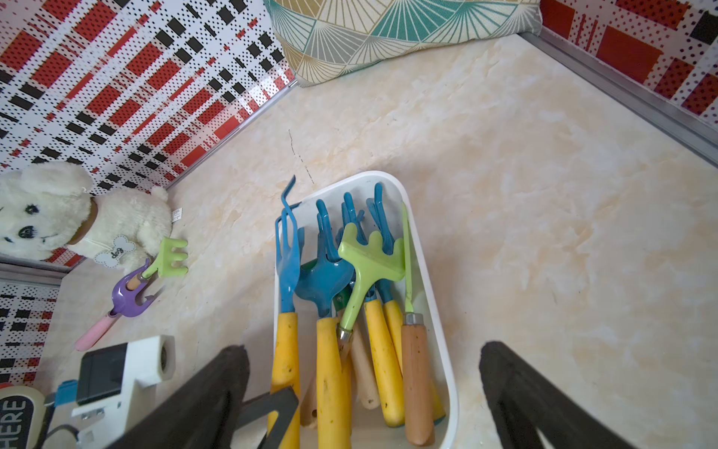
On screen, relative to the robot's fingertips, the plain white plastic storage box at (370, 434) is lower.
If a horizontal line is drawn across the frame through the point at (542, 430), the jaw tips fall above it.
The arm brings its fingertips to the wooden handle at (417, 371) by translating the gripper 0.045 metres to the right, 0.107 metres down and 0.070 metres forward.
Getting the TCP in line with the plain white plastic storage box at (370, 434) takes 0.007 metres to the right and 0.177 metres down.
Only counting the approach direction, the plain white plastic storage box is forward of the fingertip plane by 0.062 metres.
